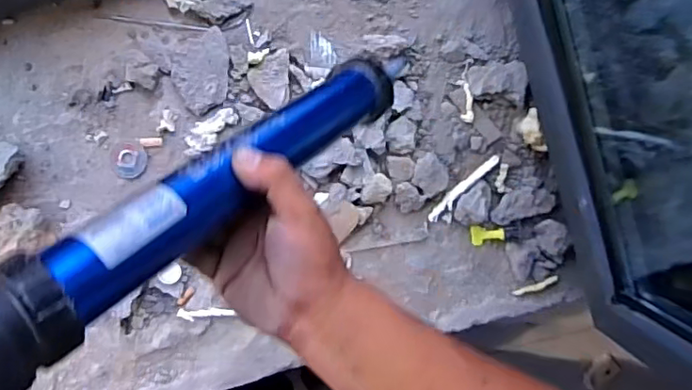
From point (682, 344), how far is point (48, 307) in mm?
577

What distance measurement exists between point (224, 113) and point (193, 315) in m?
0.283

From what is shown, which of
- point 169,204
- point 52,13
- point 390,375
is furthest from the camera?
point 52,13

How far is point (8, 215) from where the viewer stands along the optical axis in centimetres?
69.4

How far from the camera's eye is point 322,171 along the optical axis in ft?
2.488

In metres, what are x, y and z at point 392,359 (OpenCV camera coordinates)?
(0.028, 0.107, 0.391)

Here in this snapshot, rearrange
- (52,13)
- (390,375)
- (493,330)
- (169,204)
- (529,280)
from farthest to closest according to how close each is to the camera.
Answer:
(493,330) → (529,280) → (52,13) → (390,375) → (169,204)

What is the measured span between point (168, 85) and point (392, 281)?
1.304 ft

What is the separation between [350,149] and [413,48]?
5.93 inches

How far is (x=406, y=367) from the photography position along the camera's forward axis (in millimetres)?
390

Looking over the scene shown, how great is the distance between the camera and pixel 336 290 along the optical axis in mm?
396

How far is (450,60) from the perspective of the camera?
29.92 inches

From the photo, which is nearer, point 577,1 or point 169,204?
point 169,204

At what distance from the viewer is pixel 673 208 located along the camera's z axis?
824 millimetres

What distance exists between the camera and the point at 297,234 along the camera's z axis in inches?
15.19

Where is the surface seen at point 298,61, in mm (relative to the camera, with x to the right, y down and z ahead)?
(-63, -170, 731)

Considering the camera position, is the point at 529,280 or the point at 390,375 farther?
the point at 529,280

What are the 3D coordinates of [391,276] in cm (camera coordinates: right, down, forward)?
(5.6, 10.9, 80.6)

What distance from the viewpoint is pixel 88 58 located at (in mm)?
711

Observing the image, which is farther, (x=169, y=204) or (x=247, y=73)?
(x=247, y=73)

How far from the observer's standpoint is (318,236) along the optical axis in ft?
1.278

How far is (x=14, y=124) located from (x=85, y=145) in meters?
0.101

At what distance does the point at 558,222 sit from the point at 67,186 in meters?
0.646
